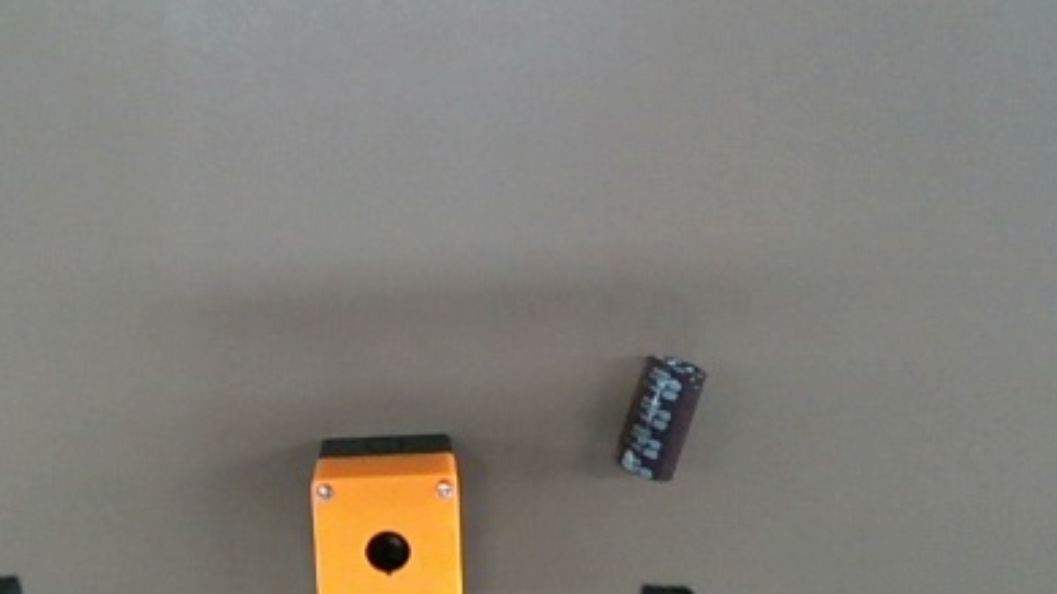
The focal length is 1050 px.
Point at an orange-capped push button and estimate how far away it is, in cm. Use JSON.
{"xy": [387, 495], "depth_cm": 51.0}
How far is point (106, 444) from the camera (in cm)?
56.9
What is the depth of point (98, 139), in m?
0.546
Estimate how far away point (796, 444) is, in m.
0.570
